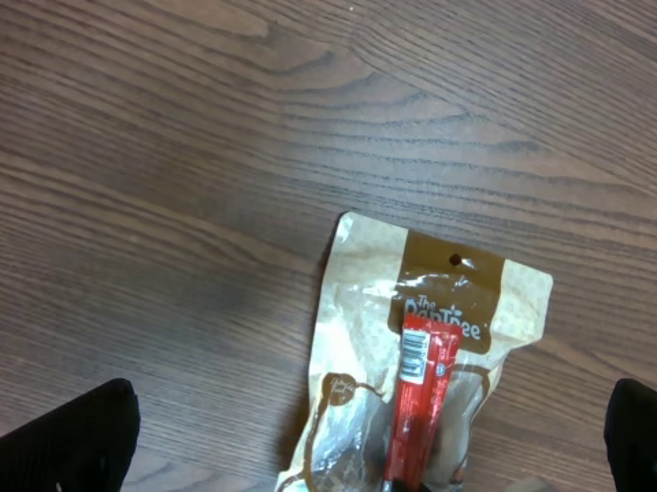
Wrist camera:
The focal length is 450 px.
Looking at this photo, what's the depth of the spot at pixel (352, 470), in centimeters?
28.3

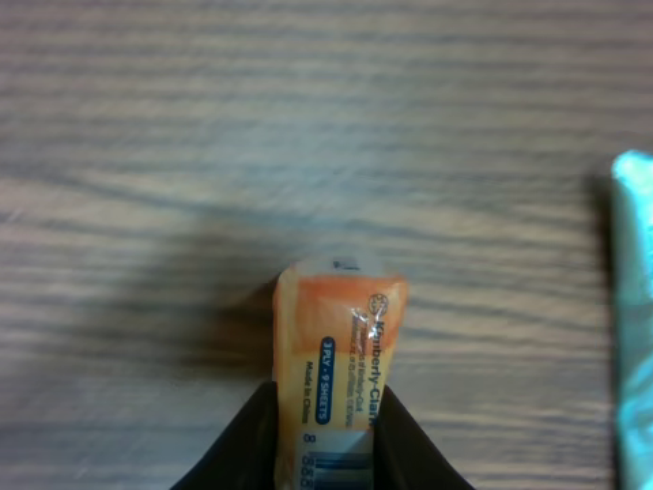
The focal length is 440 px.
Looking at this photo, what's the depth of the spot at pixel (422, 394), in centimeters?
14.3

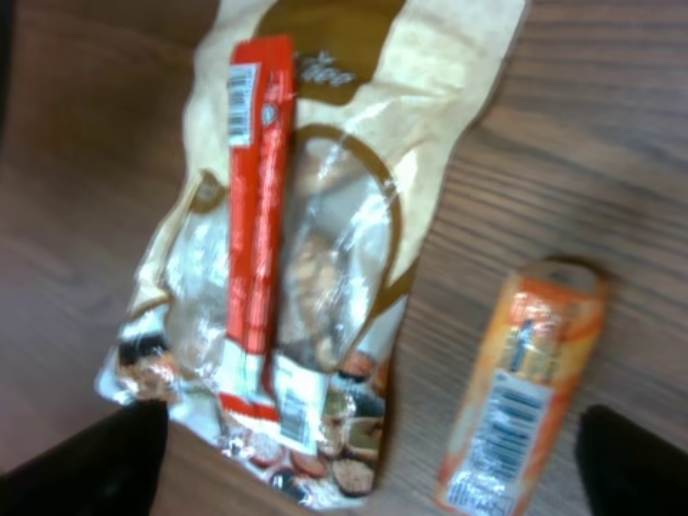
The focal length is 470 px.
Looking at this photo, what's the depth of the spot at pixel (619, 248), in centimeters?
15.0

